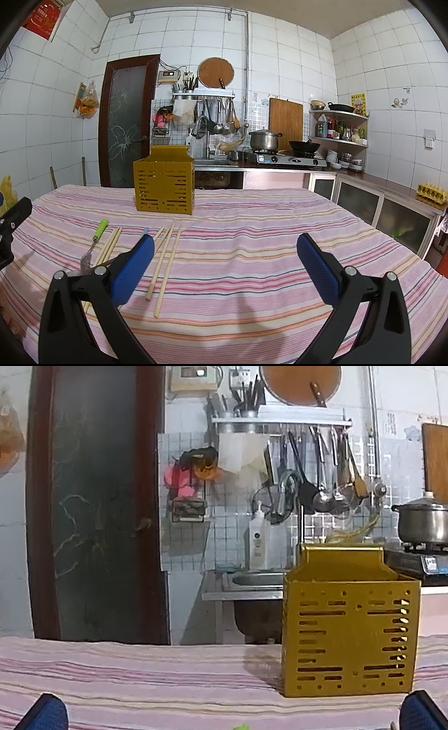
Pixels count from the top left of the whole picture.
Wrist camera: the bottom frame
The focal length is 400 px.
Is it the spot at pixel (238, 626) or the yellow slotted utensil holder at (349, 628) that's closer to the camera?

The nearer one is the yellow slotted utensil holder at (349, 628).

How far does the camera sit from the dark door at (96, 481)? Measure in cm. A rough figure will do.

Its depth is about 173 cm.

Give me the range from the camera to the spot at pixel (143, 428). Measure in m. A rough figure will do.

It's roughly 1.70 m from the lens.

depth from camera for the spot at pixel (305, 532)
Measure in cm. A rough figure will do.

168 cm or so.

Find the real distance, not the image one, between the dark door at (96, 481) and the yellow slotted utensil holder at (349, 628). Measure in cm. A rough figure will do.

It's about 154 cm.

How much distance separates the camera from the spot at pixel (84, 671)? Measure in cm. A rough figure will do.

The depth is 48 cm.

